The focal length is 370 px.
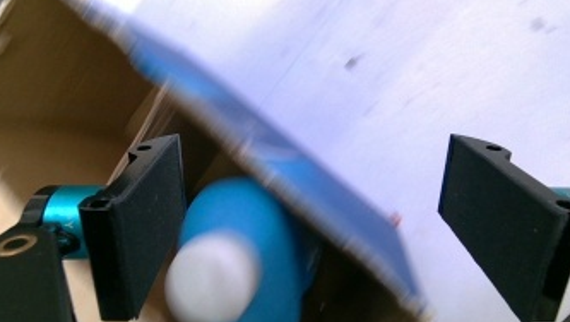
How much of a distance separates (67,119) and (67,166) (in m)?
0.057

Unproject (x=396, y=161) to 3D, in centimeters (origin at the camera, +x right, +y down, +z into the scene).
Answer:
(9.2, 0.0, 30.7)

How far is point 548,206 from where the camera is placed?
71 mm

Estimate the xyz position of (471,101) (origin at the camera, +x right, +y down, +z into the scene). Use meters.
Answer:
(0.149, -0.047, 0.296)

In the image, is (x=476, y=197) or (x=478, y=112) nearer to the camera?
(x=476, y=197)

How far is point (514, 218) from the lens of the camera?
8.0 cm

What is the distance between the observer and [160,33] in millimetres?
339

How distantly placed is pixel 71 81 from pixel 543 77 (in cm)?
35.0

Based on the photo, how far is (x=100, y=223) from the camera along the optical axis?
69 mm

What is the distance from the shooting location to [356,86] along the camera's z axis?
31.0 cm

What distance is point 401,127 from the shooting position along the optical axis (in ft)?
1.002

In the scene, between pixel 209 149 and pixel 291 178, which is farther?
pixel 209 149

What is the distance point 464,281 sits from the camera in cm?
30.3

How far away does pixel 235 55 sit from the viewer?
1.072 feet

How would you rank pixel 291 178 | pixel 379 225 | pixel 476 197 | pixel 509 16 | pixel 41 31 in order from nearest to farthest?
pixel 476 197
pixel 291 178
pixel 41 31
pixel 379 225
pixel 509 16

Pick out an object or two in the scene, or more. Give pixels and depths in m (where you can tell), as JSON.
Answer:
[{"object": "box wall", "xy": [295, 172]}, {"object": "bottle", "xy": [255, 228], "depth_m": 0.156}]

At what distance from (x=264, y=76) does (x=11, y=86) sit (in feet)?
0.602

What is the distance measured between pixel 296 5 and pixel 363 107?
0.343 ft
